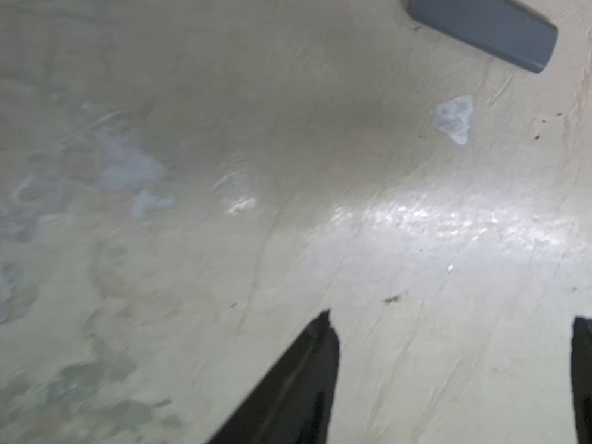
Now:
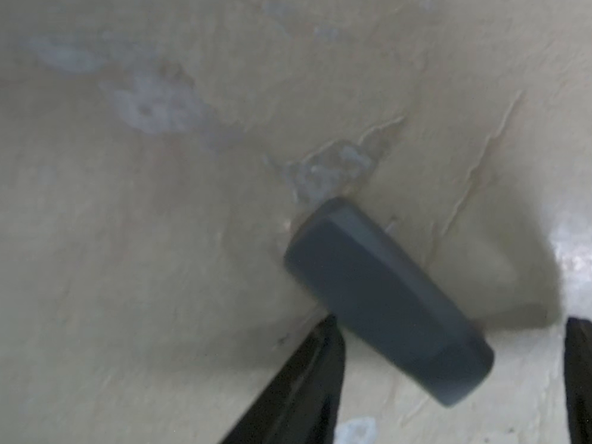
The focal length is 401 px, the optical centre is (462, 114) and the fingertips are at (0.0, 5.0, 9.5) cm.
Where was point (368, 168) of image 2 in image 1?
out of view
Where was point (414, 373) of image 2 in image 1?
[502, 59]
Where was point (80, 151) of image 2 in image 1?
out of view
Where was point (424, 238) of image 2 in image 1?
out of view
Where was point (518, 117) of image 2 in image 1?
out of view
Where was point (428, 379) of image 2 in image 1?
[509, 65]
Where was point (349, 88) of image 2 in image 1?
out of view
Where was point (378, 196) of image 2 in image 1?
out of view
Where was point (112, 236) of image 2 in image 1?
out of view
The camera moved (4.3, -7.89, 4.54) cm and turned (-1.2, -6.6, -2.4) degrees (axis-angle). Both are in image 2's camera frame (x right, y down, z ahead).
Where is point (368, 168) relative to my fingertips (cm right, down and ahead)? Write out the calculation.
Match in image 1: out of view, so can't triangulate
Depth by eye ≈ 8.6 cm
Right of the camera = (x − centre x) × depth ÷ focal length = (368 − 462) × 8.6 ÷ 401 = -2.0 cm
Down from the camera = (y − centre y) × depth ÷ focal length = (168 − 114) × 8.6 ÷ 401 = 1.2 cm
From the fingertips = (right, down, depth) − fingertips = (-2.0, 1.2, 8.6) − (0.0, 5.0, 9.5) = (-2.0, -3.8, -0.9) cm
Is that point where the fingertips would close? no
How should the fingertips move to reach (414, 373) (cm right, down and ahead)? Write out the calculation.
Match in image 1: (502, 59)
Lens distortion: small
With the camera's turn undone = (502, 59) rotated by (1.2, 6.6, 2.4) degrees = (552, 52)
Parallax in y = 52 − 373 = -321 px
Pixels from centre = 52 − 114 = -62 px
Depth = (focal length × move down − pixels from centre × move ahead) ÷ parallax = (401 × (-7.89) − (-62) × 4.54) ÷ (-321) = (-3163.89 − (-281.48)) ÷ (-321) = -2882.41 ÷ (-321) = 9.0 cm
Right of the camera ≈ -1.1 cm
Down from the camera ≈ 5.5 cm
From the fingertips = (right, down, depth) − fingertips = (-1.1, 5.5, 9.0) − (0.0, 5.0, 9.5) = (-1.1, 0.5, -0.5) cm
Is that point where the fingertips would close? yes
